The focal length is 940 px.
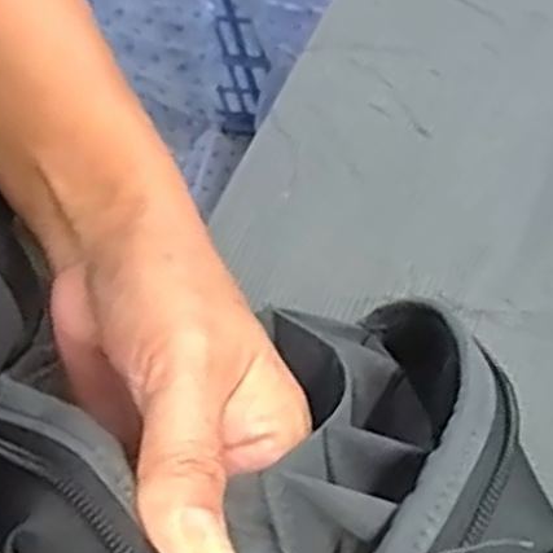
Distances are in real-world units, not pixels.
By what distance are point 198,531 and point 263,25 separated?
1.13 metres

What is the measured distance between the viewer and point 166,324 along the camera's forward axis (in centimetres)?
22.8

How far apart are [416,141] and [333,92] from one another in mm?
53

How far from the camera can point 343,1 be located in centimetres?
53.1

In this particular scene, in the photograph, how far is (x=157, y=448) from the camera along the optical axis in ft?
0.73

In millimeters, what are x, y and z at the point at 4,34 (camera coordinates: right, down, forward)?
(-77, -69, 288)

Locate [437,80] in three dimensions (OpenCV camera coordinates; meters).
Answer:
(0.085, -0.103, 0.495)

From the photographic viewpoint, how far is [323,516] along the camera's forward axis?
22.8 centimetres

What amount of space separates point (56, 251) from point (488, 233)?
9.14 inches

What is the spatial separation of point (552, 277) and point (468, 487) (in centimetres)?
23.2

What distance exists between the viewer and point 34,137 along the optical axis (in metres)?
0.28

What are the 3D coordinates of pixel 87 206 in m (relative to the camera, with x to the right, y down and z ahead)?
(-0.052, -0.019, 0.275)

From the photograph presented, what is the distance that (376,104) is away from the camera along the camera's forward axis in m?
0.49

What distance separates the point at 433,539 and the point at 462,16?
0.38m

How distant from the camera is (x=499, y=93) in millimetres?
489

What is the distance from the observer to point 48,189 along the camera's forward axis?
28.4 centimetres

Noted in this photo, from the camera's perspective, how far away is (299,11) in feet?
4.05
